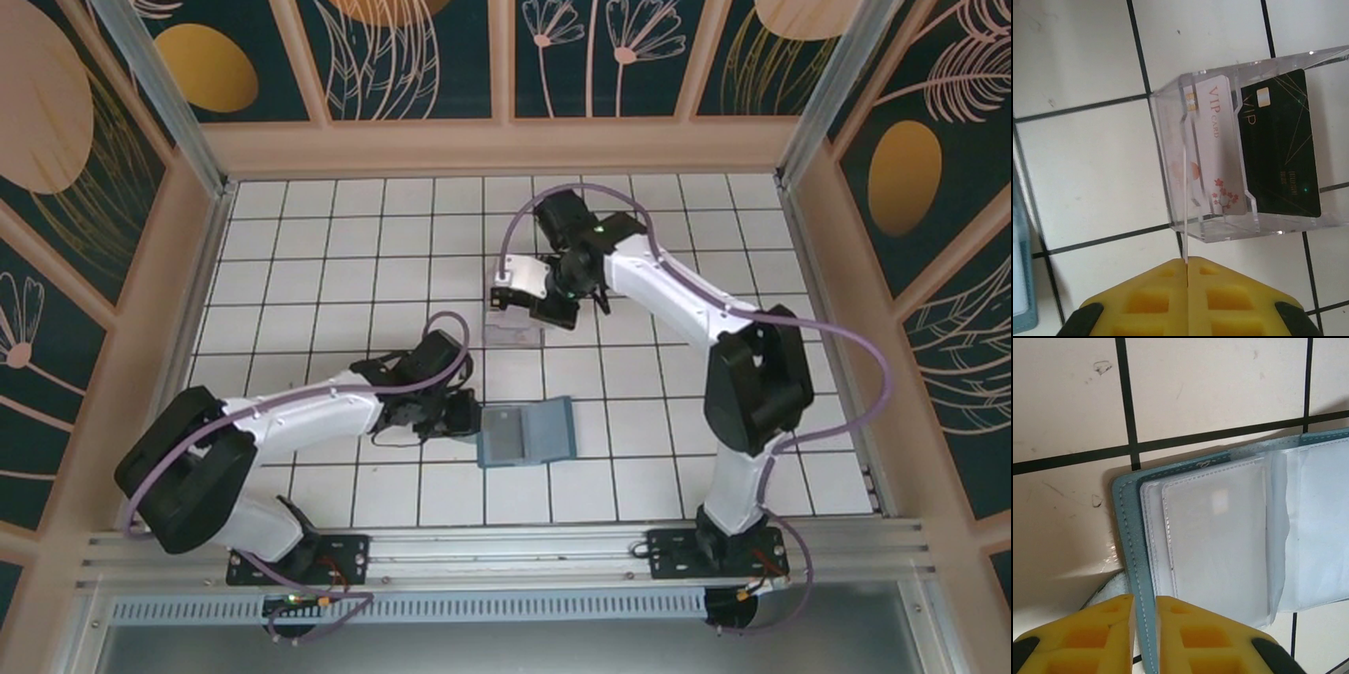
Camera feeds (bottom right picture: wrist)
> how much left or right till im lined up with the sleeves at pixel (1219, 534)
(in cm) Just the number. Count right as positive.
3.4
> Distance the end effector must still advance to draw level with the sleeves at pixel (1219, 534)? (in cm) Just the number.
3.8
